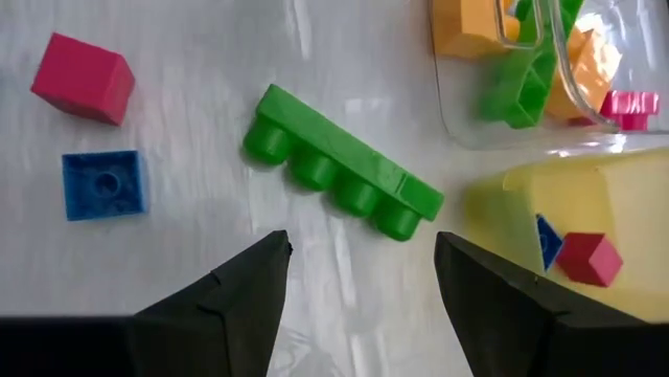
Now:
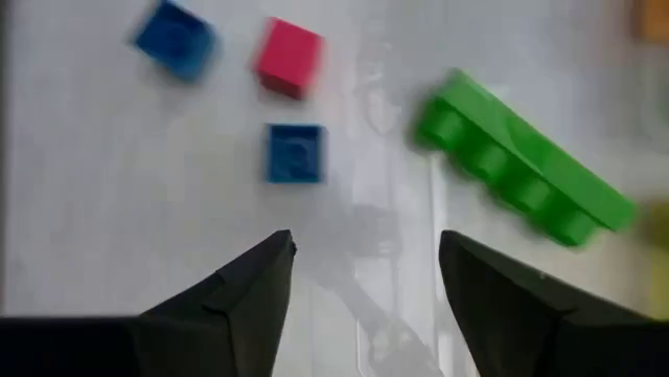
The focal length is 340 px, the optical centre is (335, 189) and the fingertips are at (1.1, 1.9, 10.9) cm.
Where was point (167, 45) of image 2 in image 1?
out of view
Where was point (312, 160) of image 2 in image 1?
[128, 190]
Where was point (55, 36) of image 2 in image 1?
out of view
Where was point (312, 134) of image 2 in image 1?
[127, 161]
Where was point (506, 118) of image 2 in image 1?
[326, 129]
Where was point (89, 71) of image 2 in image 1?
out of view
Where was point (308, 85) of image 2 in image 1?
[117, 108]
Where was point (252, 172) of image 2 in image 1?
[52, 211]
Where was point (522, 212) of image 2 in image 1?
[358, 216]
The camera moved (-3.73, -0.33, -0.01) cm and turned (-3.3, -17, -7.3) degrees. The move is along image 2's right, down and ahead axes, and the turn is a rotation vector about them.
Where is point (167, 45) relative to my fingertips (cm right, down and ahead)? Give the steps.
In image 1: out of view, so can't triangulate
Estimated depth ≈ 18.3 cm
Right of the camera = (x − centre x) × depth / focal length = (167 − 335) × 18.3 / 340 = -9.0 cm
Down from the camera = (y − centre y) × depth / focal length = (45 − 189) × 18.3 / 340 = -7.8 cm
From the fingertips = (right, down, depth) − fingertips = (-9.0, -7.8, 18.3) − (1.1, 1.9, 10.9) = (-10.1, -9.7, 7.4) cm
Would the fingertips close on that exact spot? no
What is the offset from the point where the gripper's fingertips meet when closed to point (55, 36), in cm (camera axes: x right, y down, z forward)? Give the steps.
In image 1: out of view, so can't triangulate
Estimated depth ≈ 20.1 cm
Right of the camera ≈ -16.7 cm
Down from the camera ≈ -9.2 cm
From the fingertips = (right, down, depth) − fingertips = (-16.7, -9.2, 20.1) − (1.1, 1.9, 10.9) = (-17.8, -11.1, 9.2) cm
Would the fingertips close on that exact spot? no
